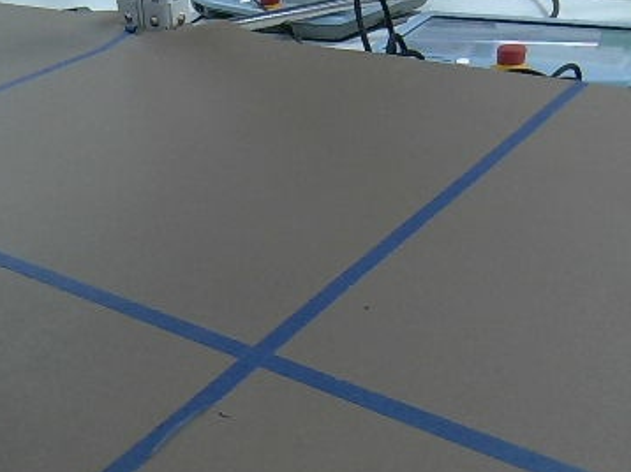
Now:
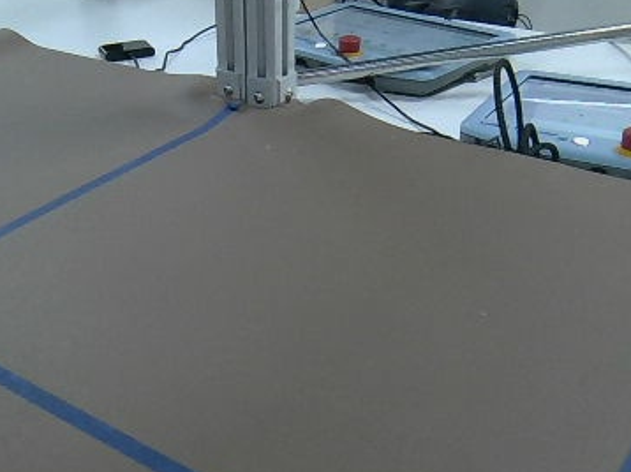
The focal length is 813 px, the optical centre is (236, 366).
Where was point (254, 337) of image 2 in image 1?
[103, 181]
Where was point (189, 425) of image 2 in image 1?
[32, 237]
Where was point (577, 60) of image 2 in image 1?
[483, 4]
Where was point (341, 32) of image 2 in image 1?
out of view
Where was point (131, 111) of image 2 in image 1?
[41, 39]
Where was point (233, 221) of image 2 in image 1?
[109, 108]
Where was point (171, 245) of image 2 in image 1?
[51, 126]
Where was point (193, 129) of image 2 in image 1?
[93, 48]
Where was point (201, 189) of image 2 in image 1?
[88, 88]
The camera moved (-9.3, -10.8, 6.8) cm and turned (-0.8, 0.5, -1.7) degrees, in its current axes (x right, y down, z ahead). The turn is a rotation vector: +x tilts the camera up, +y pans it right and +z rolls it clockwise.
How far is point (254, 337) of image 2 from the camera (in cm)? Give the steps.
Same point in image 1: (103, 181)
Lens distortion: small
Without the rotation = (103, 181) rotated by (0.8, -0.5, 1.7) degrees = (101, 165)
Shift in y = 165 - 337 = -172 px
Pixels from centre = 165 - 366 = -201 px
Depth = (focal length · move down - pixels from centre · move ahead) / shift = (813 · (-10.8) - (-201) · 6.8) / (-172) = (-8780.4 - (-1366.8)) / (-172) = -7413.6 / (-172) = 43.1 cm
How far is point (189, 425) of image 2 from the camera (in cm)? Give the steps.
Same point in image 1: (32, 237)
Lens distortion: small
Without the rotation = (32, 237) rotated by (0.8, -0.5, 1.7) degrees = (28, 219)
Shift in y = 219 - 425 = -206 px
Pixels from centre = 219 - 366 = -147 px
Depth = (focal length · move down - pixels from centre · move ahead) / shift = (813 · (-10.8) - (-147) · 6.8) / (-206) = (-8780.4 - (-999.6)) / (-206) = -7780.8 / (-206) = 37.8 cm
